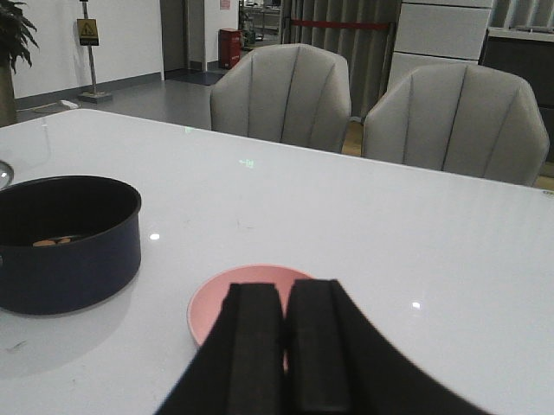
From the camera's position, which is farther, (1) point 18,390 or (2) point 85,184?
(2) point 85,184

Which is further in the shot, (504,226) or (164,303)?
(504,226)

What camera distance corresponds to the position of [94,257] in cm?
41.6

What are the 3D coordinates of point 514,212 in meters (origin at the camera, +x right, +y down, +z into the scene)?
(0.401, 0.025, 0.718)

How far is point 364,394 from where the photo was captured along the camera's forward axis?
70mm

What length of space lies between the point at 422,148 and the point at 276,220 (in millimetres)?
738

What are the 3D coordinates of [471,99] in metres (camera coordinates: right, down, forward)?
(0.536, -0.266, 1.170)

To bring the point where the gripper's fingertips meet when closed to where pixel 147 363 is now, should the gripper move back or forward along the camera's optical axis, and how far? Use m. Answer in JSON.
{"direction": "forward", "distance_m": 0.265}

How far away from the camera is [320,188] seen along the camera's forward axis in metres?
0.761

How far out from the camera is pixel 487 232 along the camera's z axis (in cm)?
64.7

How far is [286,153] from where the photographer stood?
0.923 m

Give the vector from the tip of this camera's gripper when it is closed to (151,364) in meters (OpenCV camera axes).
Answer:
(-0.112, 0.116, 0.264)

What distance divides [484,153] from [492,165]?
0.129ft

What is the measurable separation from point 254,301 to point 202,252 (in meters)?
0.457

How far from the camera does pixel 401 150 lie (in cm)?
122.6

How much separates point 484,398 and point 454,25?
251.7cm

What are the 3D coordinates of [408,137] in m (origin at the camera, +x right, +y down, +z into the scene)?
(0.382, -0.171, 1.221)

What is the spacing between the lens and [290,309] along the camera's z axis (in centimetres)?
9.9

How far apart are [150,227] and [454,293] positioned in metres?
0.400

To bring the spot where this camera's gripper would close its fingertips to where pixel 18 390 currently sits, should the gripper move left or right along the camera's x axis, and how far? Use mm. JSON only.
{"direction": "left", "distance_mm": 210}

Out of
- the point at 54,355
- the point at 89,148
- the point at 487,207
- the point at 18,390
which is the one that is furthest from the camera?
the point at 89,148

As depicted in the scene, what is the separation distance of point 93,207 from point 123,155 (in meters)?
0.323

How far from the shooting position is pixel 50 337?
40.1 centimetres

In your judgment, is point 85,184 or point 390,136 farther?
point 390,136

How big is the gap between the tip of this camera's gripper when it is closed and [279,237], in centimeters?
47.9

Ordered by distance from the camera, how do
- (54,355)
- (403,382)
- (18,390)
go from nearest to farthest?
(403,382) → (18,390) → (54,355)

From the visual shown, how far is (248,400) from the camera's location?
0.069m
